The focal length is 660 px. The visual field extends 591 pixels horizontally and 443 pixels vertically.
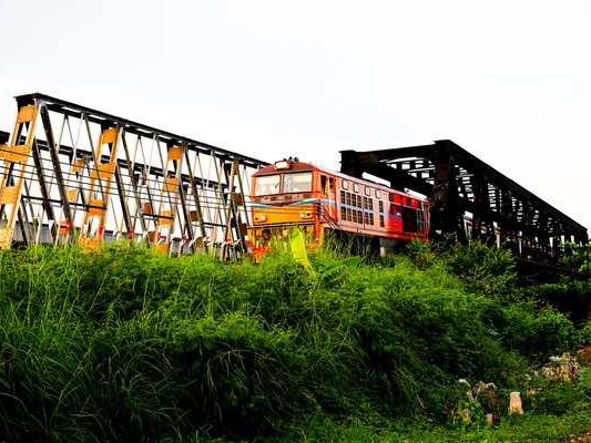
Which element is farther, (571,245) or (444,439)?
(571,245)

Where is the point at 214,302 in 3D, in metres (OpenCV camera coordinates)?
(-0.97, 0.98, 7.88)

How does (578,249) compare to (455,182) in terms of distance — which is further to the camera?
(455,182)

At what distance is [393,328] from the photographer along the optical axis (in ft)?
32.0

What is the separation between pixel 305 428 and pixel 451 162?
58.5 ft

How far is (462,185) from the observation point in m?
26.6

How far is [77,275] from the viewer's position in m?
7.70

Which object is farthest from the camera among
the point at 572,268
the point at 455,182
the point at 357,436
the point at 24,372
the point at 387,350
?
the point at 572,268

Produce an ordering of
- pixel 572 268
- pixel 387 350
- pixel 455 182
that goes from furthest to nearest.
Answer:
pixel 572 268, pixel 455 182, pixel 387 350

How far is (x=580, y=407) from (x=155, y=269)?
6520mm

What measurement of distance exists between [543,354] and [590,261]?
3535mm

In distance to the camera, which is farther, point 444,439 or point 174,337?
point 444,439

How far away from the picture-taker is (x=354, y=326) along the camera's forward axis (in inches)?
358

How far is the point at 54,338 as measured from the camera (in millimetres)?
5950

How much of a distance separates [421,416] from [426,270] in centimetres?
853

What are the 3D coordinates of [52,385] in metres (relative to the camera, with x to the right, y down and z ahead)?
(-2.09, 1.42, 5.62)

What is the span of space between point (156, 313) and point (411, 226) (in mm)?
19384

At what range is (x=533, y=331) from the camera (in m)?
14.7

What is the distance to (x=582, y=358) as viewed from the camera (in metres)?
14.1

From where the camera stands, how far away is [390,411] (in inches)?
333

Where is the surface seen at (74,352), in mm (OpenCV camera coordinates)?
(-2039, 1214, 6023)

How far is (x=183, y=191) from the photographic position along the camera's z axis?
81.3ft

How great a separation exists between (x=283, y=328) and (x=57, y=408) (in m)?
3.59
